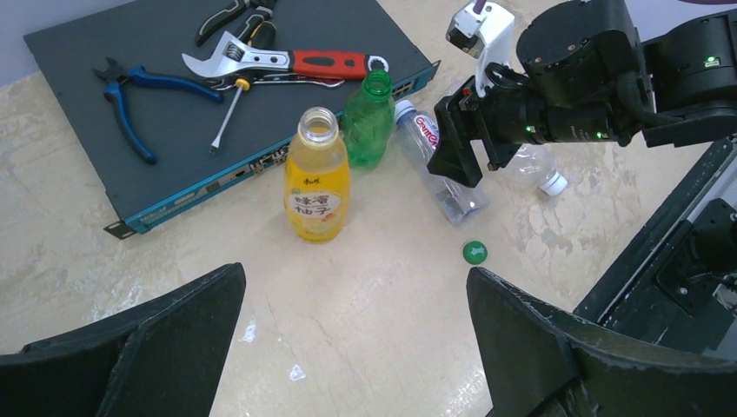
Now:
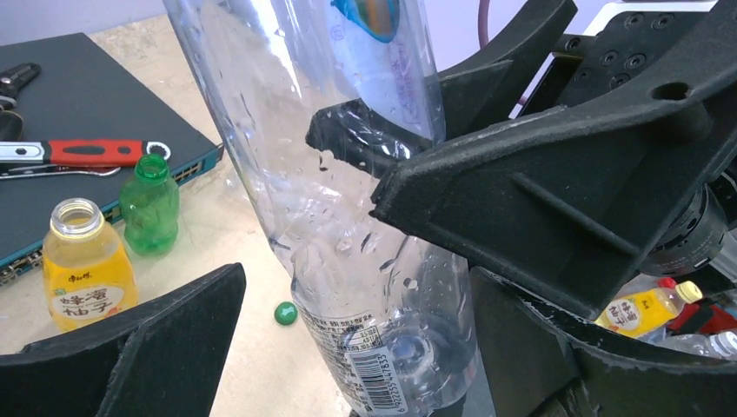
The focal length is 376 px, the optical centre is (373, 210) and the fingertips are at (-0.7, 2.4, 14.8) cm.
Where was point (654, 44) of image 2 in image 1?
out of view
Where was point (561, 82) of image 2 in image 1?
out of view
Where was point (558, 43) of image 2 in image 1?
out of view
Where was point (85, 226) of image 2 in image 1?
[324, 135]
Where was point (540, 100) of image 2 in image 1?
out of view
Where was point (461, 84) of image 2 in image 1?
out of view
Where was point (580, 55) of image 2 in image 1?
out of view
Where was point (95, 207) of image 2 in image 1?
[333, 118]
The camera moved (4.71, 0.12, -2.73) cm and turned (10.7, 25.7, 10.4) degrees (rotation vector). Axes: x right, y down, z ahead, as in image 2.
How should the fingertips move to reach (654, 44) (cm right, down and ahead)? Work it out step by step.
Match in image 1: out of view, so can't triangulate
Estimated depth ≈ 13.2 cm
Right of the camera ≈ 10.0 cm
Down from the camera ≈ -5.9 cm
Offset = (right, down, depth) − fingertips = (10.0, -5.9, 13.2) − (-0.7, 2.4, 14.8) = (10.7, -8.3, -1.6) cm
Would the fingertips close on that exact spot? no
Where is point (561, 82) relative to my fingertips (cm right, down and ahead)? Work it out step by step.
Match in image 1: out of view, so can't triangulate
Estimated depth ≈ 16.6 cm
Right of the camera = (x − centre x) × depth ÷ focal length = (561 − 373) × 16.6 ÷ 376 = 8.3 cm
Down from the camera = (y − centre y) × depth ÷ focal length = (82 − 210) × 16.6 ÷ 376 = -5.7 cm
Offset = (right, down, depth) − fingertips = (8.3, -5.7, 16.6) − (-0.7, 2.4, 14.8) = (9.0, -8.1, 1.8) cm
Would the fingertips close on that exact spot? no
